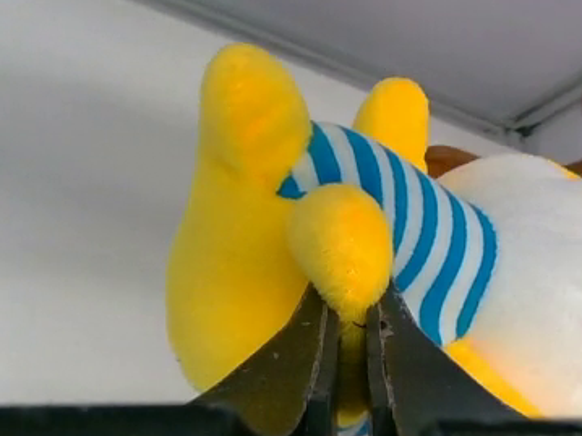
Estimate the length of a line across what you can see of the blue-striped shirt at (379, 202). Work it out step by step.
Real span ≈ 6.0 cm
Endpoints: (311, 137), (480, 298)
Apparent span = √((480 - 311)² + (298 - 137)²) = 233 px
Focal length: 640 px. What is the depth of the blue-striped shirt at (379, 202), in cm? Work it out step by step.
Depth = focal length · real span / apparent span = 640 · 6.0 / 233 = 16.5 cm
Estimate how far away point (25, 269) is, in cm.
44.5
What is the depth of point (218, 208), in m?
0.155
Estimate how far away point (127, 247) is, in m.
0.492
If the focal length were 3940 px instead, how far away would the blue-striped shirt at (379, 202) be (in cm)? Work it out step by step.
Depth = focal length · real span / apparent span = 3940 · 6.0 / 233 = 101.5 cm
